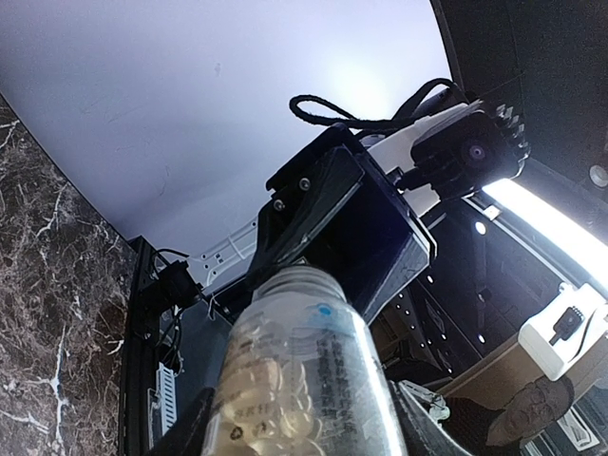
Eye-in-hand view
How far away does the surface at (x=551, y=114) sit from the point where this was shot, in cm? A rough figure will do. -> 212
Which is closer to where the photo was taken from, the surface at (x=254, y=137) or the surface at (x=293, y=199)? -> surface at (x=293, y=199)
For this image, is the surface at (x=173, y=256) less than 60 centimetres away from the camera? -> no
